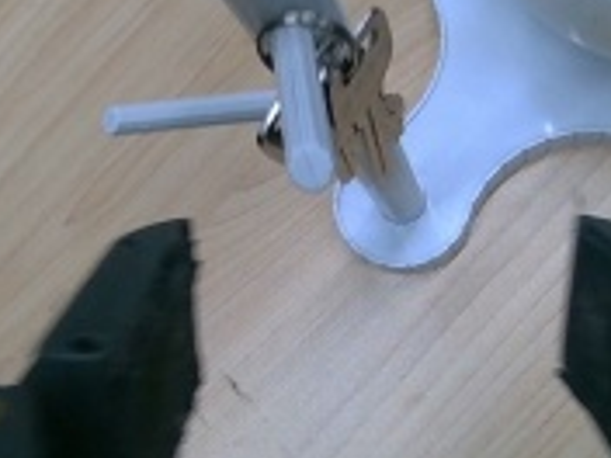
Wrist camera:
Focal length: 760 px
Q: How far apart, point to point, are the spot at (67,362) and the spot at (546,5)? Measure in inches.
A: 9.4 in
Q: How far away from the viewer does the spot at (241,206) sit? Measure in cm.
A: 34.7 cm
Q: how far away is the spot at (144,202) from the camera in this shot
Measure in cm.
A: 36.0 cm
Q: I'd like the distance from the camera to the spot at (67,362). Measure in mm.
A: 72 mm
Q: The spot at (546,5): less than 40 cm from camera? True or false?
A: true
